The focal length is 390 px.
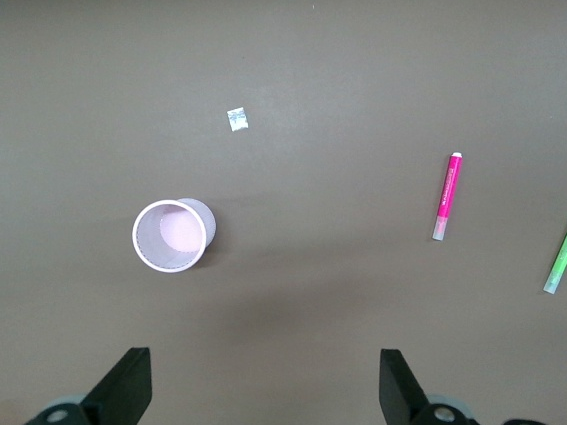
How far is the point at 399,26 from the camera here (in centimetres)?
53.9

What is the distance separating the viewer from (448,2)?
1.758 feet

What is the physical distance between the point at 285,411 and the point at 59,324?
369mm

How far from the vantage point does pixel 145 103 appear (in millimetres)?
545

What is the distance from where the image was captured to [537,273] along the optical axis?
0.588 metres

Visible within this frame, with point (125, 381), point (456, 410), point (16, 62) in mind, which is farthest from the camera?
point (16, 62)

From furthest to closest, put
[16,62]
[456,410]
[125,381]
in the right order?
[16,62] → [125,381] → [456,410]

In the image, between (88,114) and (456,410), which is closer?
(456,410)

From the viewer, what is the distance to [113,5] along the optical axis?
528 mm

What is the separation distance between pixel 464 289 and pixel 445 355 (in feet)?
0.360

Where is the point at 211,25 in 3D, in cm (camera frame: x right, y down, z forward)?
(-10.0, -25.9, 53.4)

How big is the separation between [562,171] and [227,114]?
1.657ft

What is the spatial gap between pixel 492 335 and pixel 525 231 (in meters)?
0.171

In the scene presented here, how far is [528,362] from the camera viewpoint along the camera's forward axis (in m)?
0.607

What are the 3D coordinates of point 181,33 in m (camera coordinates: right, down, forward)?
(-0.141, -0.248, 0.535)

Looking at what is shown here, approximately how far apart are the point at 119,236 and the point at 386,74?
450mm

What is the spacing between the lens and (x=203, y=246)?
1.562 feet

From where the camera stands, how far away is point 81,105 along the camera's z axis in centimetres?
54.4

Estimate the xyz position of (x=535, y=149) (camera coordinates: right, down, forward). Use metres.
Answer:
(0.375, -0.094, 0.565)

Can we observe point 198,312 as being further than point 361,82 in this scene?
Yes

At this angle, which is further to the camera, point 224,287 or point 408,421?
point 224,287

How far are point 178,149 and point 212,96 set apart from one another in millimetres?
89

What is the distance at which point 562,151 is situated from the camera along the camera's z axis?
0.566 meters
